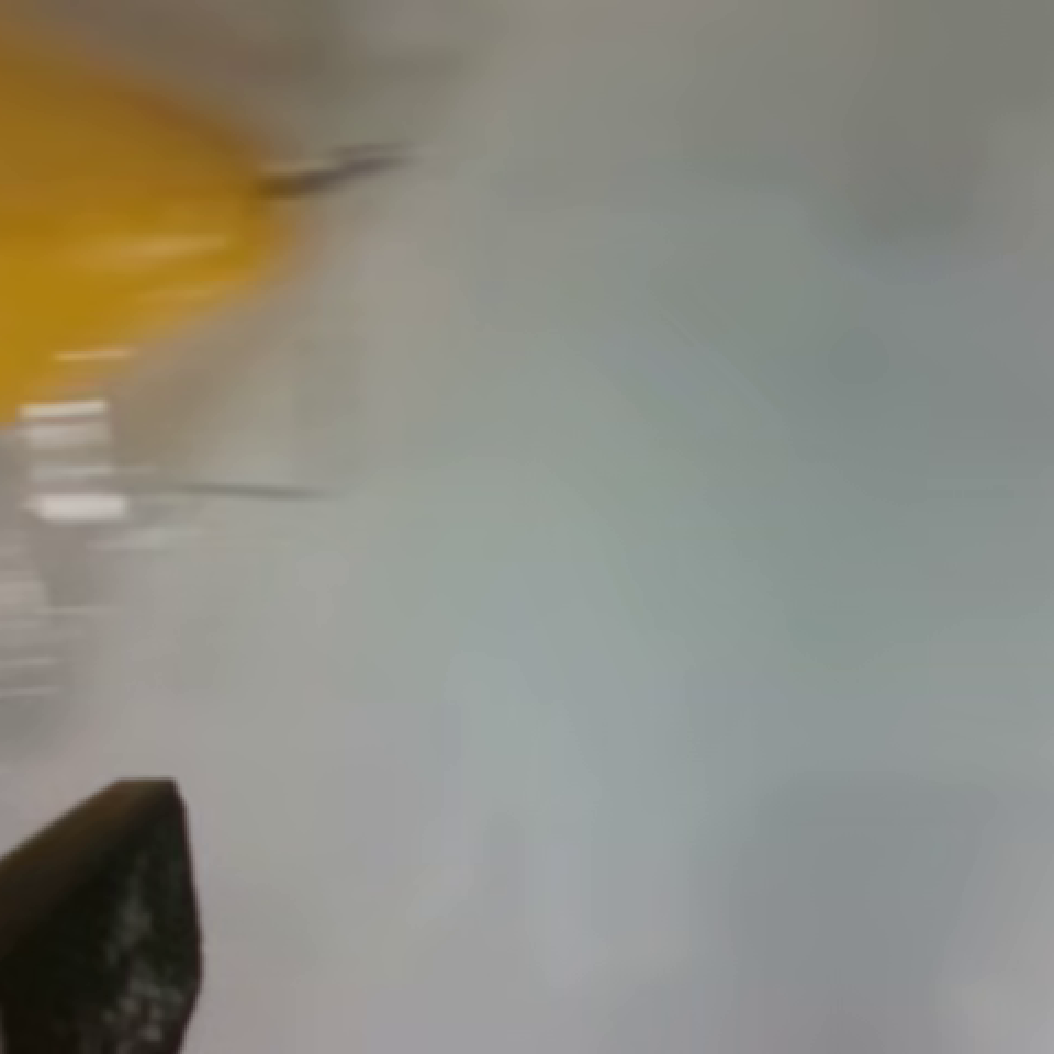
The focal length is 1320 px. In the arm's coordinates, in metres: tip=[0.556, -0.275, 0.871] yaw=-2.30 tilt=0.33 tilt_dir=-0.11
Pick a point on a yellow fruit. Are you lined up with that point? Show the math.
Yellow fruit: at (80, 242)
Where the gripper would land: (810, 602)
Error right in the image ≈ -0.126 m
Error up in the image ≈ 0.069 m
Image right, in the arm's axes = (cos(yaw), sin(yaw)) = (cos(-2.30), sin(-2.30)) = (-0.666, -0.746)
Image up, in the arm's axes = (-sin(yaw), cos(yaw)) = (0.746, -0.666)
Move = error right × image right + error up × image up = -0.126 × (-0.666, -0.746) + 0.069 × (0.746, -0.666) = (0.135, 0.048) m
New position = tip + move = (0.556, -0.275) + (0.135, 0.048) = (0.691, -0.227) m
Distance to move = √(0.135² + 0.048²) = 0.143 m
Lined up (within 0.02 m)? 0.143 ≥ 0.02, so no
